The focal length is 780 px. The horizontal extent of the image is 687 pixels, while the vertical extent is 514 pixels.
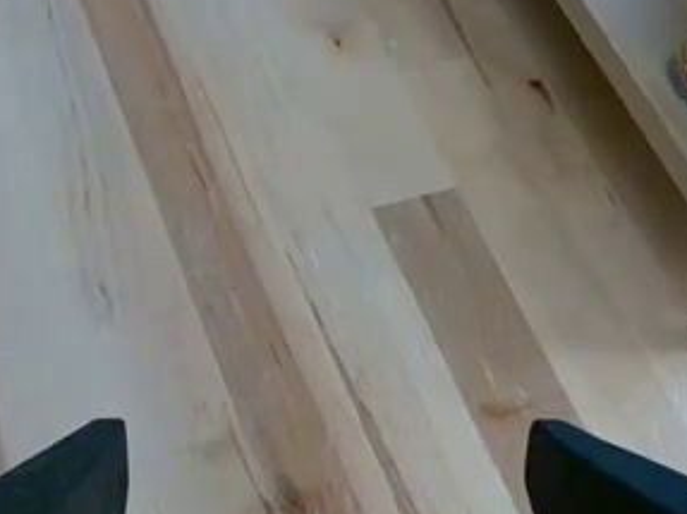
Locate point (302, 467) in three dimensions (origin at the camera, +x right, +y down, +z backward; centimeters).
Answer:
(-1.5, 7.8, -27.9)

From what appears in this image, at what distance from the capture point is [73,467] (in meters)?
0.083

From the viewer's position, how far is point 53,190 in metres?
0.305

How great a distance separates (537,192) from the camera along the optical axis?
1.214ft

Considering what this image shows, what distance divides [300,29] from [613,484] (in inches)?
12.88

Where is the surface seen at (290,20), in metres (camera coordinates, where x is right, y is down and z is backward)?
(-0.027, -0.113, -0.381)

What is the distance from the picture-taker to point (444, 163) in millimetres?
364

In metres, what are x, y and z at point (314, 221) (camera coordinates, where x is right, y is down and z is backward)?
(-0.013, -0.015, -0.331)

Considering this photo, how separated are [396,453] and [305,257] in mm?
88

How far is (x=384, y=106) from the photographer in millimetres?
371

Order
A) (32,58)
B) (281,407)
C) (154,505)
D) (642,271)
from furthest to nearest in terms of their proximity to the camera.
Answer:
(642,271) → (32,58) → (281,407) → (154,505)

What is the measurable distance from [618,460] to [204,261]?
23.5 centimetres

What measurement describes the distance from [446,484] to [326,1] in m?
0.239

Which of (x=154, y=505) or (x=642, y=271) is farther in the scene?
(x=642, y=271)

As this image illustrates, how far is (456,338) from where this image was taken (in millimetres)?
322

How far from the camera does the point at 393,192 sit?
34.9 centimetres

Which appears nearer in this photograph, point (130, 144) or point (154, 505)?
point (154, 505)

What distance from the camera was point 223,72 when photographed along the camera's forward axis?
35.5 cm

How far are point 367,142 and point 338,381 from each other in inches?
4.59

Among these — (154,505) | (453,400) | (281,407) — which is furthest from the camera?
(453,400)

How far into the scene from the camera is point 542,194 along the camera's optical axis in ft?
1.214

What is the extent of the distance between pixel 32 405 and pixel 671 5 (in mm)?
332

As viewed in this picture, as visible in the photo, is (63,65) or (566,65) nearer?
(63,65)
